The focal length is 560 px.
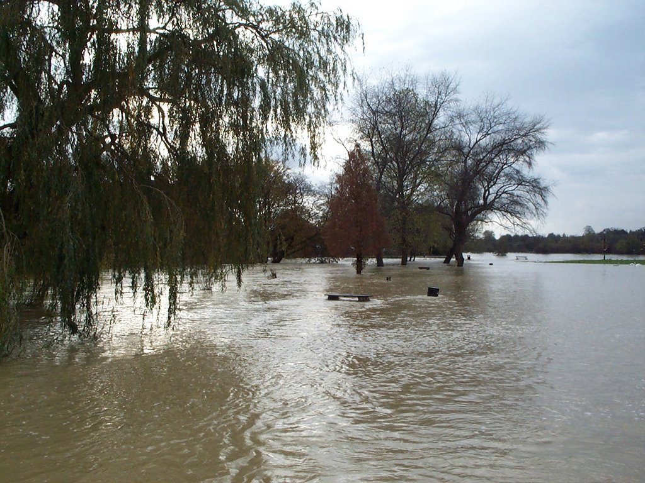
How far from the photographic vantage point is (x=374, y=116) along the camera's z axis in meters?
41.7

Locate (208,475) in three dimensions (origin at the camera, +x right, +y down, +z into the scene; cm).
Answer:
(-88, 181, 429)

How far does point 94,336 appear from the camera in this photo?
9391 mm

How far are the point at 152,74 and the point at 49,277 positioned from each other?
3622mm

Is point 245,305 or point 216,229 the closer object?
point 216,229

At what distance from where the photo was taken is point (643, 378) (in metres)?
7.23

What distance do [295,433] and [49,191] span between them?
16.1ft

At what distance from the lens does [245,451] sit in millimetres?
4770

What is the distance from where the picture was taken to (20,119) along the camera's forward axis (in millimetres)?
7707

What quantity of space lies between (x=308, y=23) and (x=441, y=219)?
43124 mm

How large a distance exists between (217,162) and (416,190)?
3553cm

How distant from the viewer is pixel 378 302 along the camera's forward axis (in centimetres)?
1675

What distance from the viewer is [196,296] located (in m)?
18.0

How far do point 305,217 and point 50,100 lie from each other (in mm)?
47984

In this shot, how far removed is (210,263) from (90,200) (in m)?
2.28

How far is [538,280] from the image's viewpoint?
1085 inches

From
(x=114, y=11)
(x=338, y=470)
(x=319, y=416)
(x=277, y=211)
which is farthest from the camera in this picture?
(x=277, y=211)

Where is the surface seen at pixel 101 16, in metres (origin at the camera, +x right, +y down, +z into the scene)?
(-3.31, -3.38, 8.30)

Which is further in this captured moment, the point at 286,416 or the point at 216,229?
the point at 216,229

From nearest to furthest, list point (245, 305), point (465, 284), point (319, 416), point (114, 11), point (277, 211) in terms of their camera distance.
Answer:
point (319, 416) < point (114, 11) < point (245, 305) < point (465, 284) < point (277, 211)

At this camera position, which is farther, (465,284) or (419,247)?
(419,247)

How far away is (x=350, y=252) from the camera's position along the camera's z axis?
116 ft

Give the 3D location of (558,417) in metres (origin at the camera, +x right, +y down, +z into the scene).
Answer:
(2.40, 1.79, 5.64)
